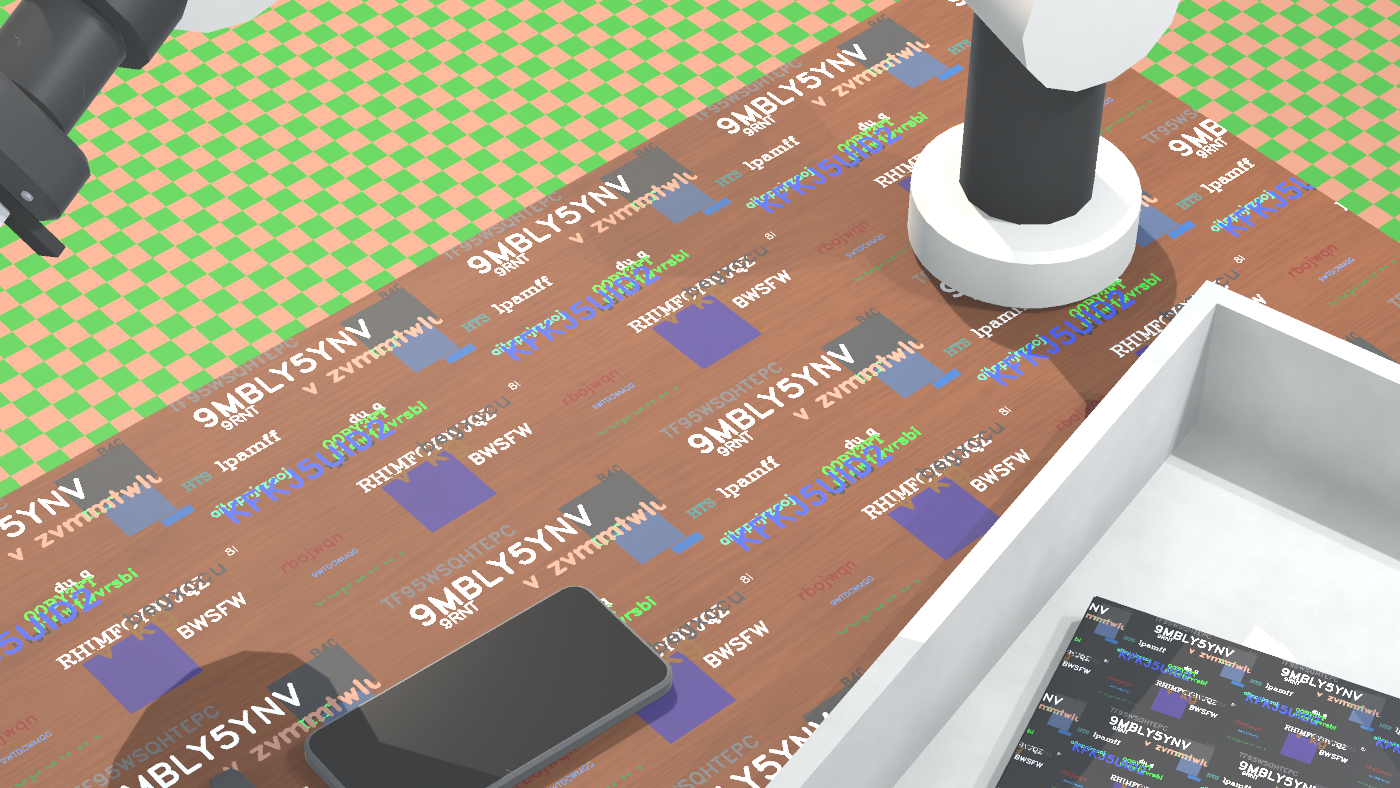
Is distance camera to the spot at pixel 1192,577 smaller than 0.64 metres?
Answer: Nope
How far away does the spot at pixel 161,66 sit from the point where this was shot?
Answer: It's roughly 2.6 metres from the lens.
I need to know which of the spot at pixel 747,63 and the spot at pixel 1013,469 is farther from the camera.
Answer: I think the spot at pixel 747,63.
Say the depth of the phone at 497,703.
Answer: Around 1.4 metres.
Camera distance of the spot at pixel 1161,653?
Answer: Around 1.4 metres.
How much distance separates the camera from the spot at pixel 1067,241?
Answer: About 1.5 metres.
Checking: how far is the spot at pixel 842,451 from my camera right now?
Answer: Depth: 1.5 metres.
